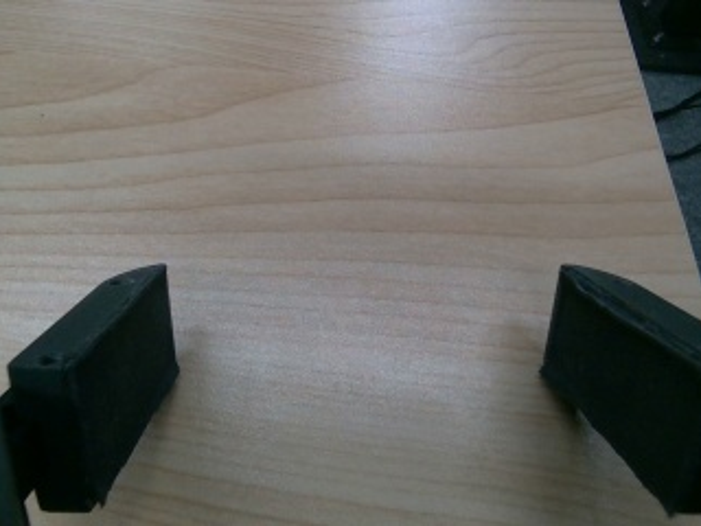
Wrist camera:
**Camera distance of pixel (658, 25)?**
Around 128.1 centimeters.

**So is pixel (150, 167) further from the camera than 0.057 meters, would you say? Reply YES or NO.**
YES.

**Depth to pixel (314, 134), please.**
Around 13.3 centimeters.

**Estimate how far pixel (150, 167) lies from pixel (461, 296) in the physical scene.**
Around 8.7 centimeters.

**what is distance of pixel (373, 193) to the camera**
Around 12.5 centimeters.

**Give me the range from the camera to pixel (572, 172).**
Around 13.1 centimeters.

